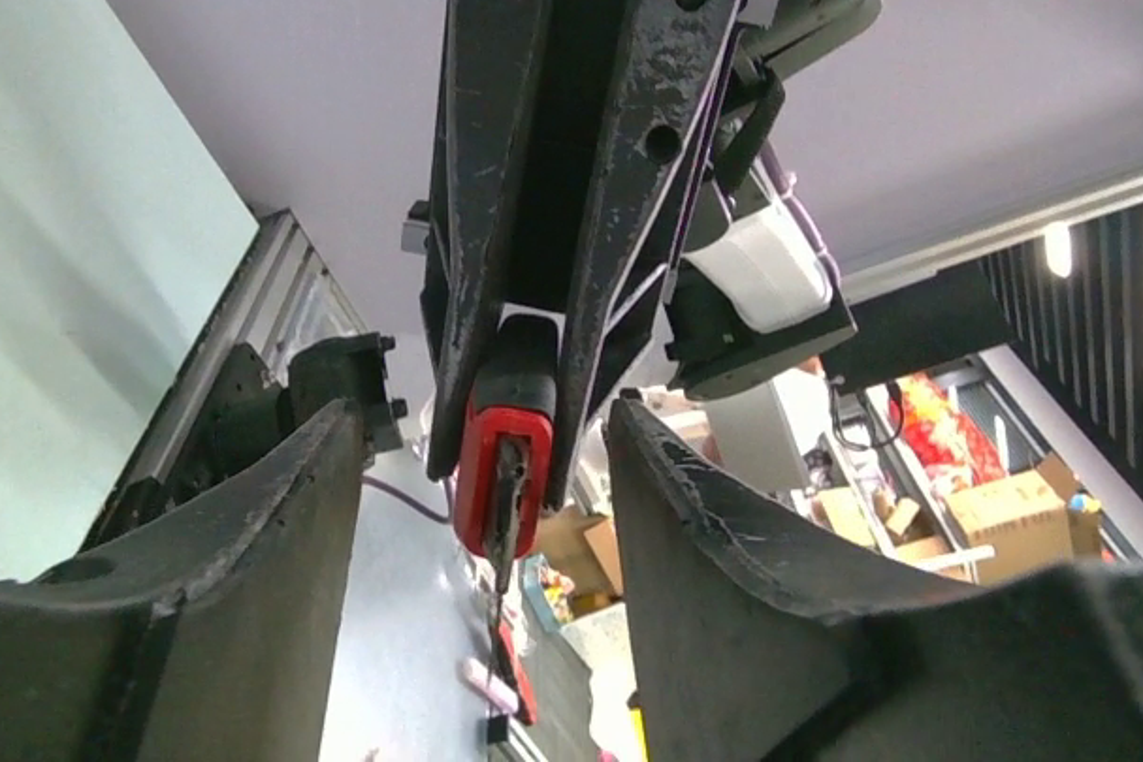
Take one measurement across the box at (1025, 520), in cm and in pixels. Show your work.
True span ≈ 45.9 cm
Edge pixels: (966, 541), (1065, 507)
Apparent span = √((1065 − 966)² + (541 − 507)²) = 105 px
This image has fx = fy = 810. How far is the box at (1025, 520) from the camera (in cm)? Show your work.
Distance = focal length × true span ÷ apparent span = 810 × 45.9 ÷ 105 = 354.1 cm
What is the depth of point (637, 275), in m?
0.196
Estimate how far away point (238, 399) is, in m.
0.620
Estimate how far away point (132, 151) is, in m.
0.628
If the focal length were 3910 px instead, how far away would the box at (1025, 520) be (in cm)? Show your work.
Distance = focal length × true span ÷ apparent span = 3910 × 45.9 ÷ 105 = 1709.2 cm
